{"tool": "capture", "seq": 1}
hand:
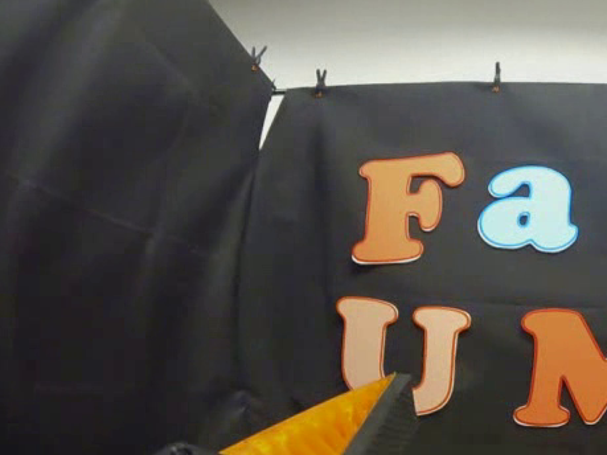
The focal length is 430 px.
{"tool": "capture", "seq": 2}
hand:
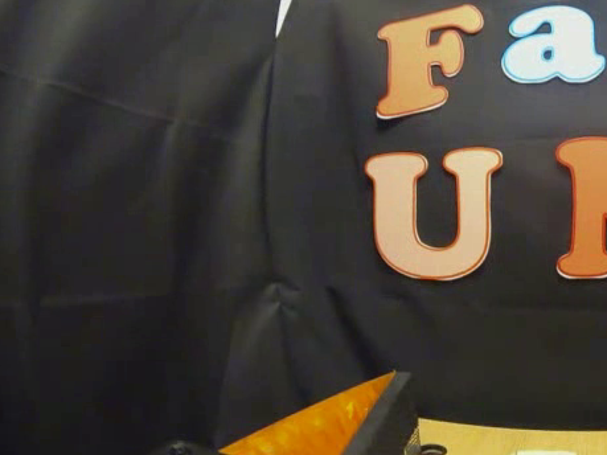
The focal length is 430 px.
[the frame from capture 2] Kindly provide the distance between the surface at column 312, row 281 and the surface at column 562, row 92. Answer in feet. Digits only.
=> 2.5
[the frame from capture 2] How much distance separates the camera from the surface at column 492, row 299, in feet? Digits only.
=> 2.6
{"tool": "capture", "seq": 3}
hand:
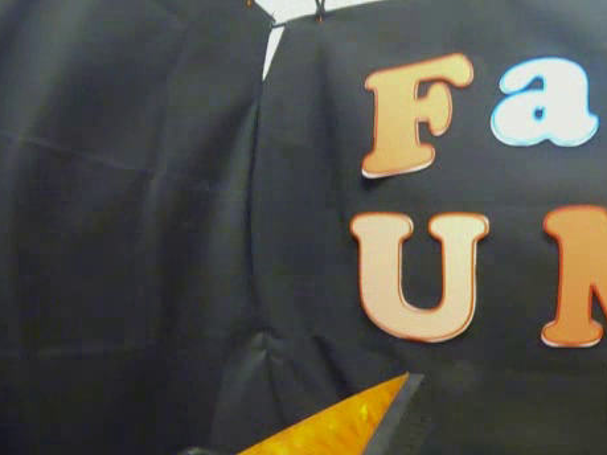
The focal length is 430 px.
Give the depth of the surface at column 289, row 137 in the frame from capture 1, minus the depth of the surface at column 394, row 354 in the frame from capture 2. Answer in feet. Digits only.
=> 0.9
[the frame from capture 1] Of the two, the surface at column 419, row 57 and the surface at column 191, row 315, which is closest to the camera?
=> surface at column 191, row 315
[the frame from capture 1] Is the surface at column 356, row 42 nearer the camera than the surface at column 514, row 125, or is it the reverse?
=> surface at column 514, row 125
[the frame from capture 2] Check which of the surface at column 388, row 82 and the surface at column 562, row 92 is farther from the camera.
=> surface at column 388, row 82
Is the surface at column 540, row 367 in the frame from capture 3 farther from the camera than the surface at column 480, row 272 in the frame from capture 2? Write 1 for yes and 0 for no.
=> 0
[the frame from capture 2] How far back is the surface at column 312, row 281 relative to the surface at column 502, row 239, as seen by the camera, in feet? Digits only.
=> 1.0
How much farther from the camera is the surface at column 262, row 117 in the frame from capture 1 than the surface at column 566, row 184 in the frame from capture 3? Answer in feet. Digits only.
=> 2.0
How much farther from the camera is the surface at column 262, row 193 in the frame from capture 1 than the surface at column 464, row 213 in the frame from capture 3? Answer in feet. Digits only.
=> 1.2
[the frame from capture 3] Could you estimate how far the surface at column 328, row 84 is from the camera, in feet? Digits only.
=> 3.5
